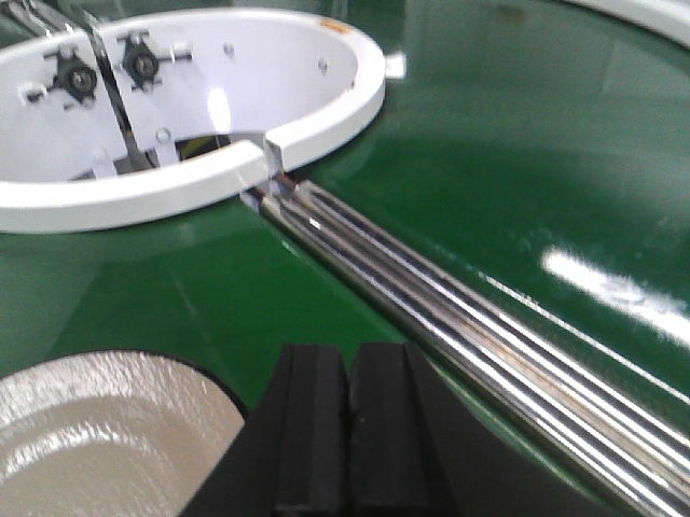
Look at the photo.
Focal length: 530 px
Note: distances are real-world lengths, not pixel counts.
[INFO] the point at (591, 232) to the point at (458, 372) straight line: 21.1 cm.
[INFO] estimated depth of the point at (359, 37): 82.4 cm.
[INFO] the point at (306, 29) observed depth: 89.5 cm.
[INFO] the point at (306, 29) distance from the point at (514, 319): 65.8 cm.
